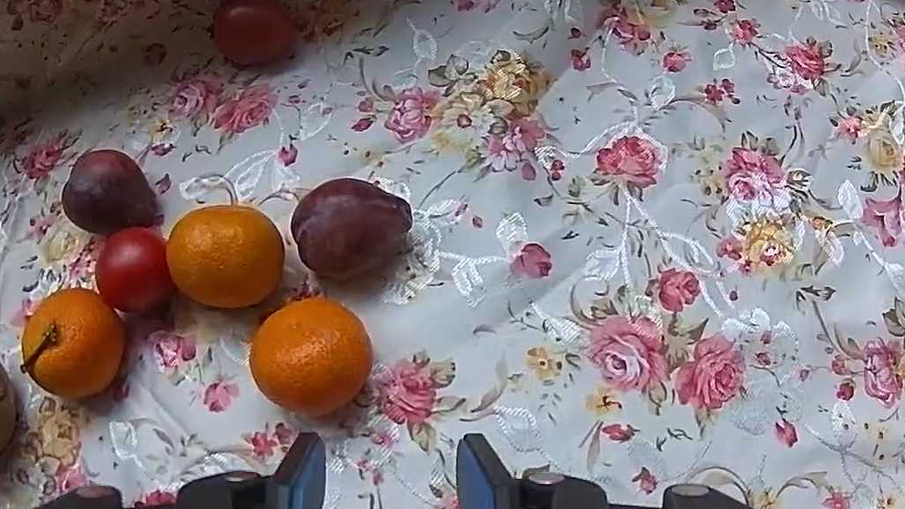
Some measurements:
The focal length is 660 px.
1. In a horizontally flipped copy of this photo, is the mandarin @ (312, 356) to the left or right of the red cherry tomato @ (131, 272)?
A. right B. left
B
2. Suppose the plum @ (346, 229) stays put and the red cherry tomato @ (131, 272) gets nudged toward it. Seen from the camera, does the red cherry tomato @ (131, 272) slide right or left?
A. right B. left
A
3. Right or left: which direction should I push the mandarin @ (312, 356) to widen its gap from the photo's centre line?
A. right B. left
B
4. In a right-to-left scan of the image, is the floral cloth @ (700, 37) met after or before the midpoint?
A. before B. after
A
